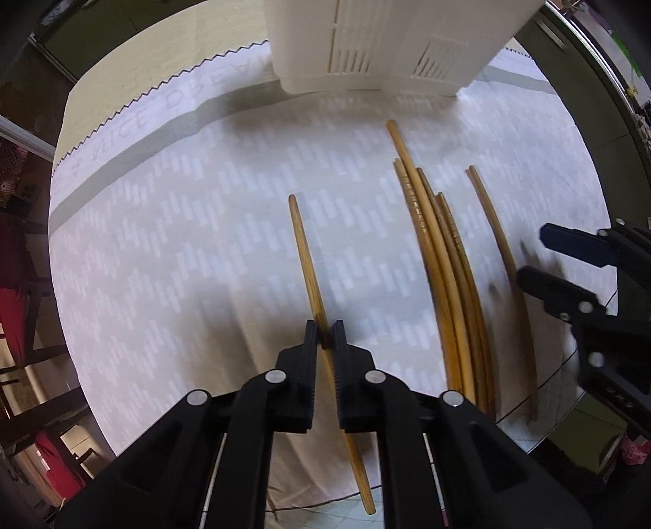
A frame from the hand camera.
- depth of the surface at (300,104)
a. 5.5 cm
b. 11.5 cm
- b
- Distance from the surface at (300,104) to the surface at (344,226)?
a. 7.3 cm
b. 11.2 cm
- a
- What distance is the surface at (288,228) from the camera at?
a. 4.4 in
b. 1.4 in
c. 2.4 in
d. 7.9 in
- a
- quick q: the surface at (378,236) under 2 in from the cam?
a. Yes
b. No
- b
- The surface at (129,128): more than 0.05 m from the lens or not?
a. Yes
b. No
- a
